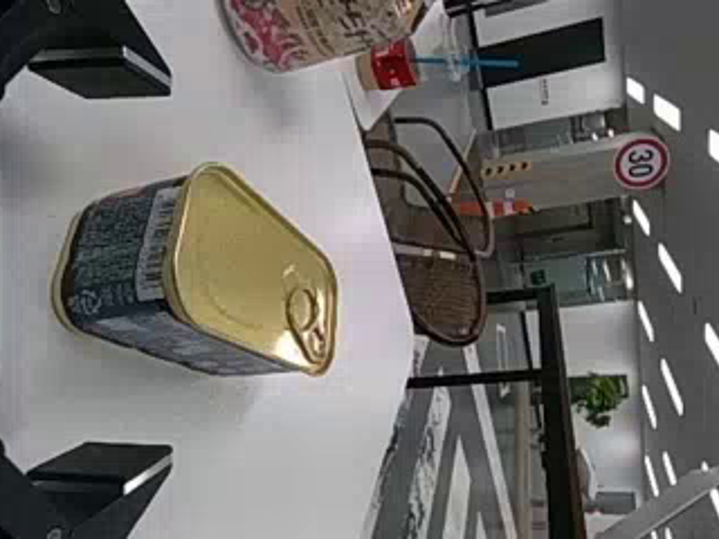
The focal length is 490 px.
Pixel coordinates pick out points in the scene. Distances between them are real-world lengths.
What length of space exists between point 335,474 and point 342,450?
18 mm

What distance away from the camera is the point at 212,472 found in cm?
21.0

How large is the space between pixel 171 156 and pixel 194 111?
3.1 cm

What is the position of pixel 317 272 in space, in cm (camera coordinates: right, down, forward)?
(-1.8, 0.1, 21.9)

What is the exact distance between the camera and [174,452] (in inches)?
7.61

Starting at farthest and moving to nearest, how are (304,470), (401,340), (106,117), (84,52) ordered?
(401,340), (304,470), (106,117), (84,52)

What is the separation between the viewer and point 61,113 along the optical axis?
6.66 inches

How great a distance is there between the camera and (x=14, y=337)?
146mm

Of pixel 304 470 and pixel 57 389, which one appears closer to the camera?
pixel 57 389

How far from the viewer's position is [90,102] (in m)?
0.180

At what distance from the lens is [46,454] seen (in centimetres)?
15.0

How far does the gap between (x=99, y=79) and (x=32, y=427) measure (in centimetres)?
10.0

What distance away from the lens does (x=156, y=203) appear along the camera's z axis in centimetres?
15.5

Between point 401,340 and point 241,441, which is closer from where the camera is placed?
point 241,441

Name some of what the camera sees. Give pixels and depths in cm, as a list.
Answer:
- gold-lidded can (230, 263): 16.4 cm

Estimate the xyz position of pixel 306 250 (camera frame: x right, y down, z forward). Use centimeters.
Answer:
(-2.2, -0.8, 21.1)

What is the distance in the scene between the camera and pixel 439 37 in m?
0.732
